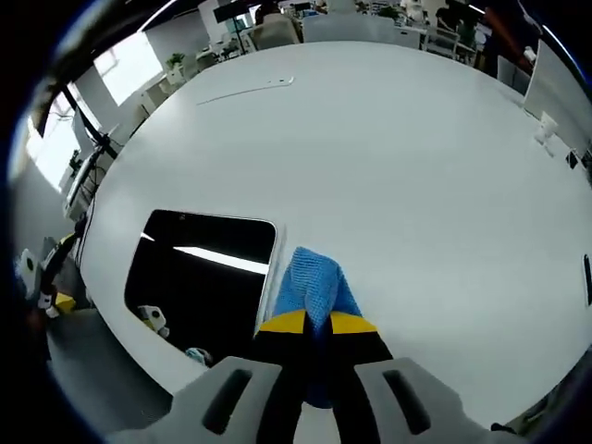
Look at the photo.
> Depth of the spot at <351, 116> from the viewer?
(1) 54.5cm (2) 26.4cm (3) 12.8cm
(2) 26.4cm
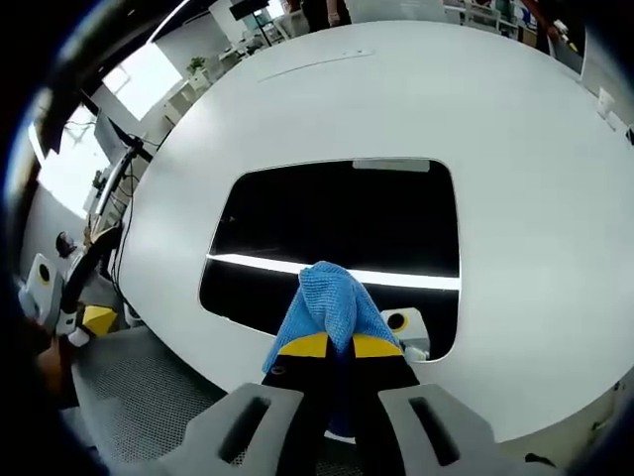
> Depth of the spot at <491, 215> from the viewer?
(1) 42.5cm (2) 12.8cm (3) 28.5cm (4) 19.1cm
(2) 12.8cm
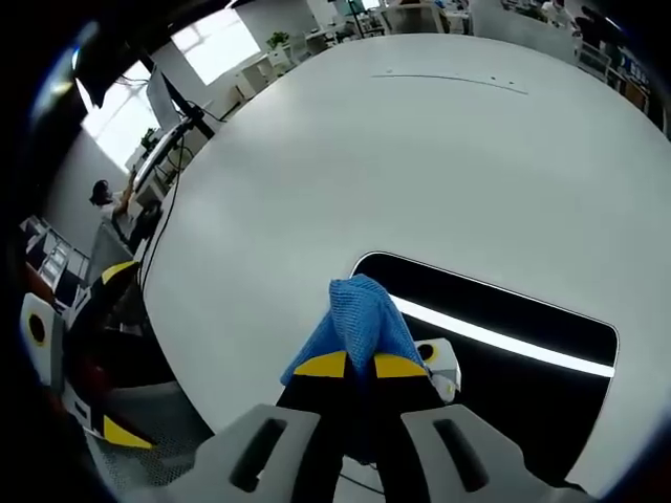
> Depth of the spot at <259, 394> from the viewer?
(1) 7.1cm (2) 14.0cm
(2) 14.0cm
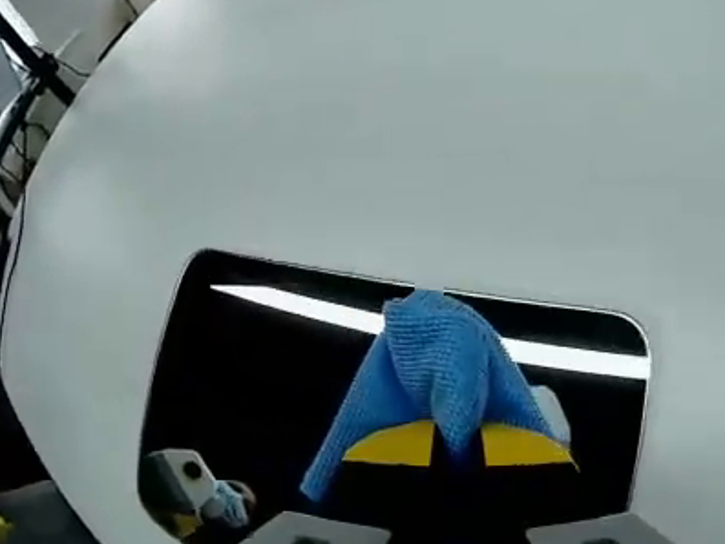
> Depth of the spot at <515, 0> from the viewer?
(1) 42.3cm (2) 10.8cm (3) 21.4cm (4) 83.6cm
(3) 21.4cm
